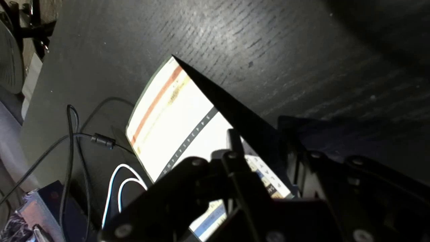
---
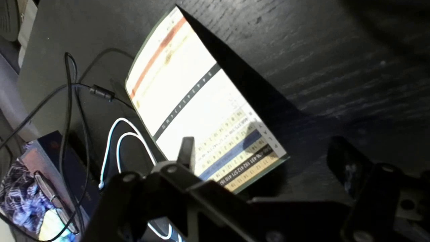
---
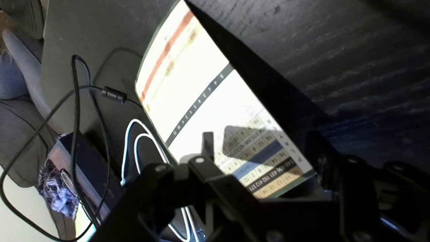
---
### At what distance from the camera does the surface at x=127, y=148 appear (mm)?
Approximately 379 mm.

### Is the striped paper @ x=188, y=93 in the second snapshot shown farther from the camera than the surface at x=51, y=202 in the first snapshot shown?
No.

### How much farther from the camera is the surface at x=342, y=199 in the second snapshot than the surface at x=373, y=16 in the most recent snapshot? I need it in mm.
78 mm.

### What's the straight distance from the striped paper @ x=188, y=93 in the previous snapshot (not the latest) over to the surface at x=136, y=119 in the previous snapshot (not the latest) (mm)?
Approximately 133 mm.

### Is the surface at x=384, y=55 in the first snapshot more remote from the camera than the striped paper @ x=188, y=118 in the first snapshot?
No.

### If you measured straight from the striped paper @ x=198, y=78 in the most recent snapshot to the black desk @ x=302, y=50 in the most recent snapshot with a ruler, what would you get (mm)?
Approximately 72 mm.

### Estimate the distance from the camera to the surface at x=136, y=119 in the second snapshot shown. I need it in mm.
Approximately 307 mm.

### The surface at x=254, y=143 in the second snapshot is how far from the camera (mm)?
Approximately 175 mm.

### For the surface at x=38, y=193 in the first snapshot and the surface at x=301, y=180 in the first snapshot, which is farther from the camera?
The surface at x=38, y=193 in the first snapshot.

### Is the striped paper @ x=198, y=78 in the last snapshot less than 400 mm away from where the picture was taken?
Yes.

